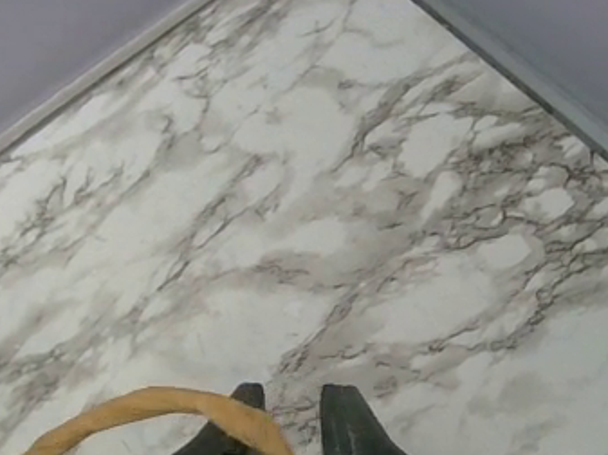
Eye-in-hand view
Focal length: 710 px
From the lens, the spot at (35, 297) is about 550 mm away.
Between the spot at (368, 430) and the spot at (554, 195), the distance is 367 mm.
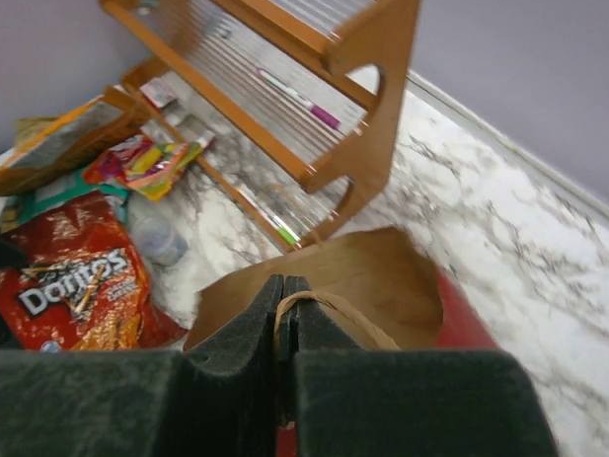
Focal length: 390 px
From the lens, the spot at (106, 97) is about 485 mm away.
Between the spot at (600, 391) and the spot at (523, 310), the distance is 114 mm.
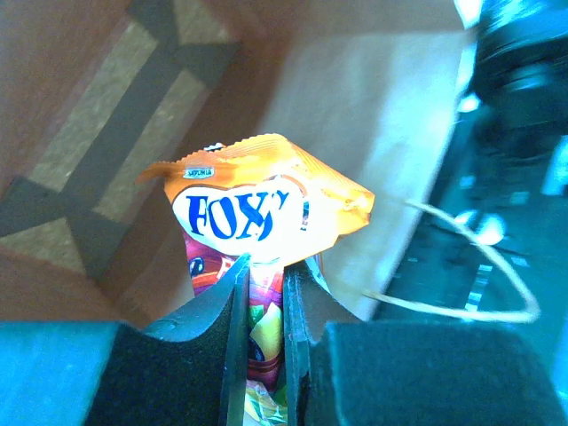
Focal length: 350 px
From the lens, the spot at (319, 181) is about 122 mm away.
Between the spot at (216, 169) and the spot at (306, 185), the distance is 35 mm.
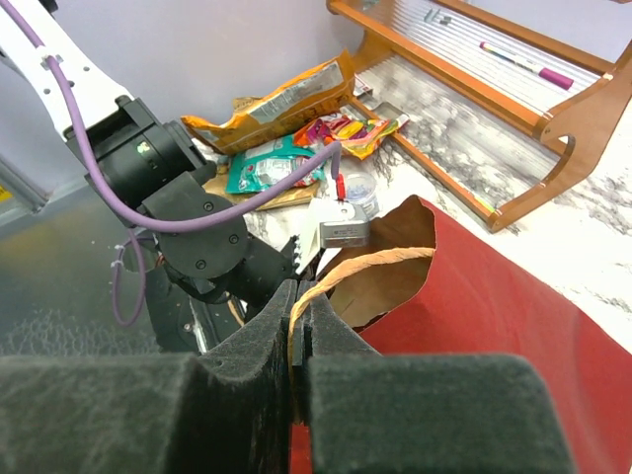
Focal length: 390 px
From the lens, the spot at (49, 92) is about 298 mm away.
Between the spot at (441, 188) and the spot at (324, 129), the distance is 210 mm.
